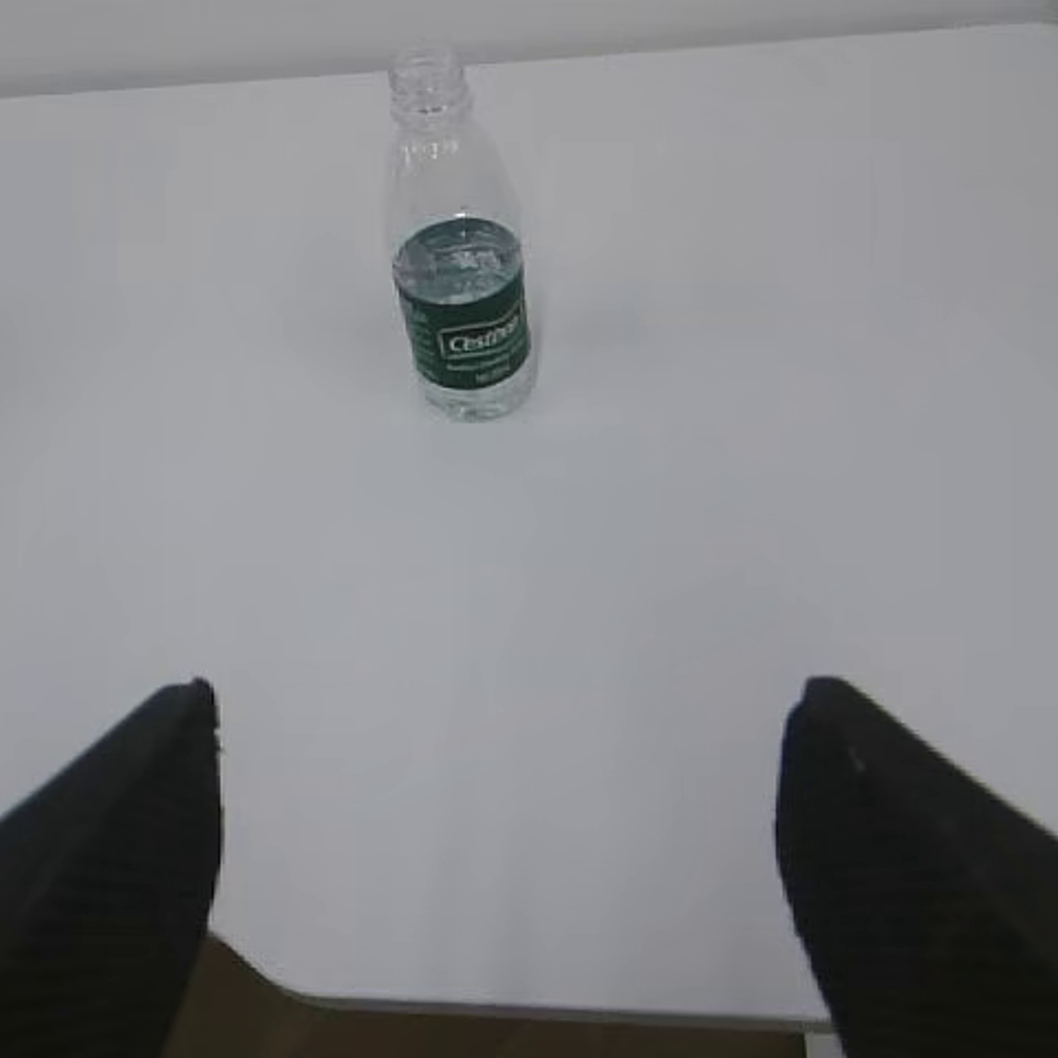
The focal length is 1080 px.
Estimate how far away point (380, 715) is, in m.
0.431
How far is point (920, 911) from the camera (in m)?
0.085
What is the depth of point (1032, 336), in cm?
52.8
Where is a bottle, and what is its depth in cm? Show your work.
Location: (457, 285)
Edges: (431, 47), (476, 416)
Size in pixels = sqrt((476 - 431)^2 + (416 - 47)^2) = 372 px
Real size ≈ 16.9 cm
Depth = focal length * real size / size in pixels = 1080 * 16.9 / 372 = 49.1 cm
